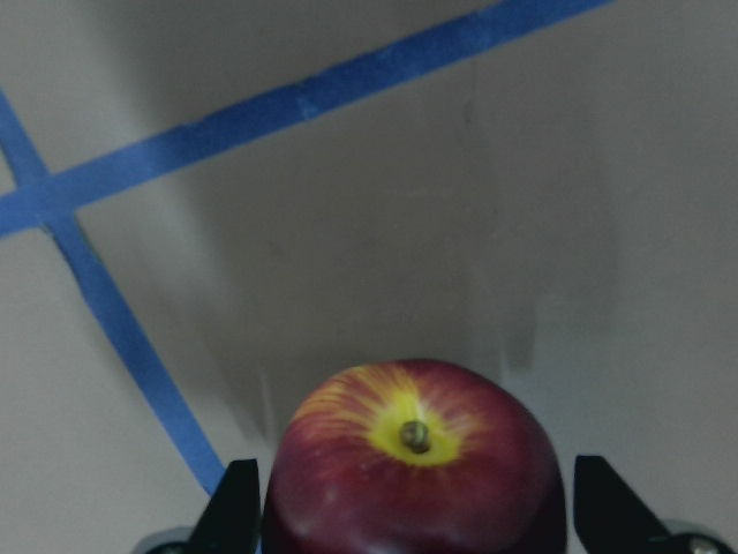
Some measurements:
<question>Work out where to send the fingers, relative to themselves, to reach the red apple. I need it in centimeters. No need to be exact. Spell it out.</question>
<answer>left: zero centimetres, up: two centimetres, back: three centimetres</answer>
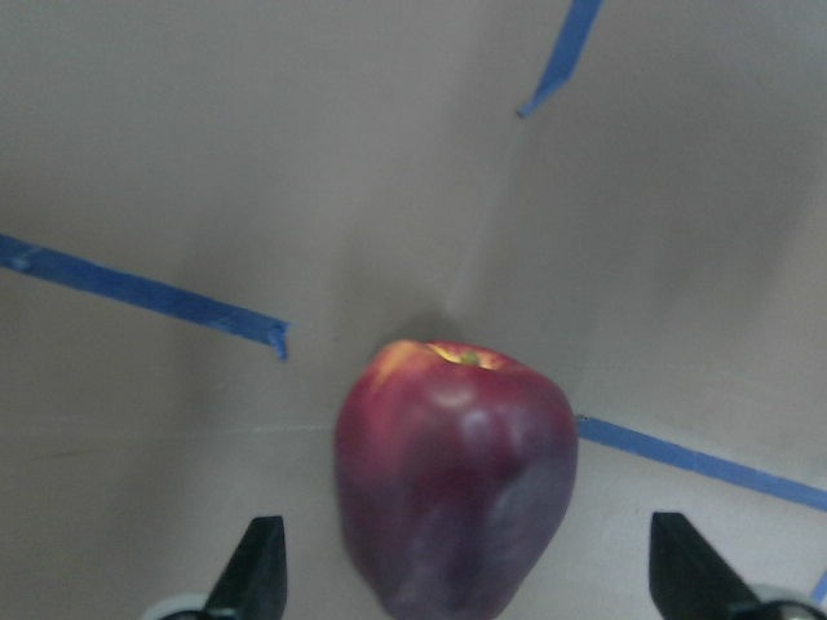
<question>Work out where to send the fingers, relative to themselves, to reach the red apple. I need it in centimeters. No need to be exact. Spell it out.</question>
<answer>left: zero centimetres, up: two centimetres, forward: one centimetre</answer>
